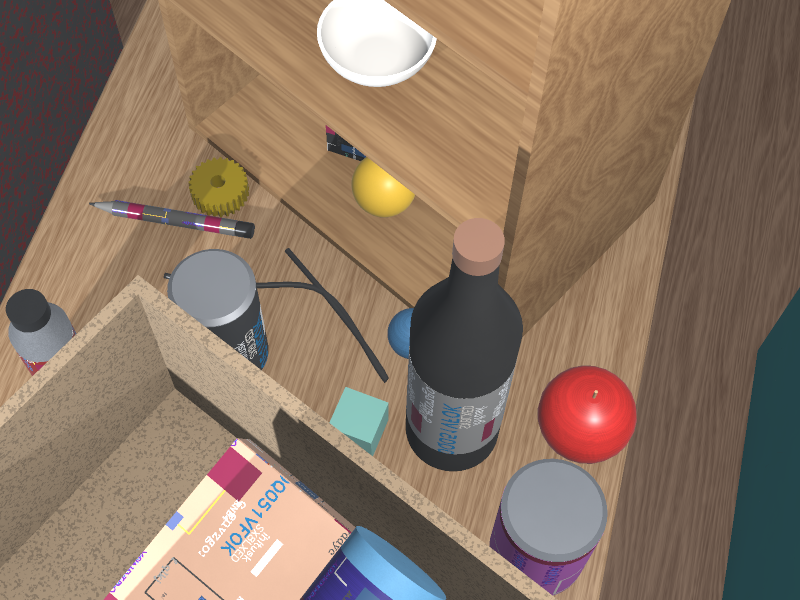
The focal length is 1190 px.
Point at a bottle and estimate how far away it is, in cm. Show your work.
Position in the image: (462, 354)
Edges: (410, 341), (519, 347)
Size in the image = √((519 − 410)² + (347 − 341)²) = 109 px
True size ≈ 7.2 cm
Depth = focal length × true size / size in the image = 1190 × 7.2 / 109 = 78.6 cm
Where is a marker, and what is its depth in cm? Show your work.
Position in the image: (177, 218)
Edges: (89, 203), (253, 231)
Size in the image = √((253 − 89)² + (231 − 203)²) = 166 px
True size ≈ 14.9 cm
Depth = focal length × true size / size in the image = 1190 × 14.9 / 166 = 106.8 cm
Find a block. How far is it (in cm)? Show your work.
Position in the image: (361, 418)
Edges: (335, 409), (383, 430)
Size in the image = √((383 − 335)² + (430 − 409)²) = 52 px
True size ≈ 4.2 cm
Depth = focal length × true size / size in the image = 1190 × 4.2 / 52 = 96.1 cm
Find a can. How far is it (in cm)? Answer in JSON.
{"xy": [222, 300], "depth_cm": 88.0}
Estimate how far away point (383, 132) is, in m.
0.870
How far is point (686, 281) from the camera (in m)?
2.015
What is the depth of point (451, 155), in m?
0.862
